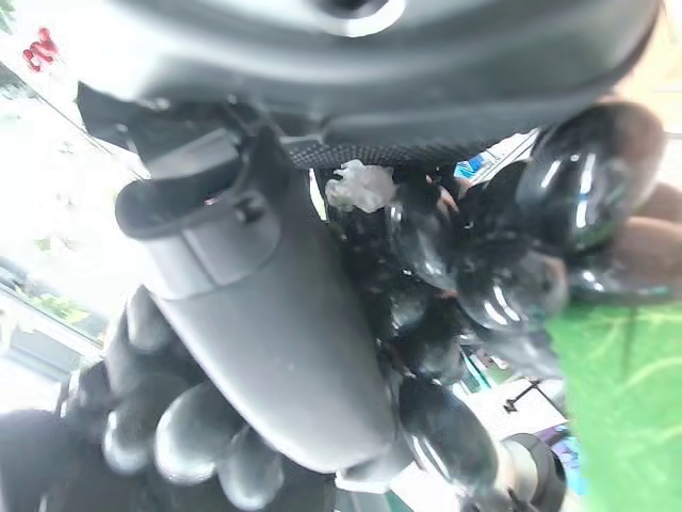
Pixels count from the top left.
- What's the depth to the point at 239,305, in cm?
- Its depth is about 6.1 centimeters.
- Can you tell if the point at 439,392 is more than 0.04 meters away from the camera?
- yes
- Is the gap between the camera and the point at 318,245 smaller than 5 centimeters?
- no
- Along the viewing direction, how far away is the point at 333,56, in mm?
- It's about 46 millimeters away.
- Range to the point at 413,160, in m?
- That's 0.088 meters.
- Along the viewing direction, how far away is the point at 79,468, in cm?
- About 9.8 centimeters.
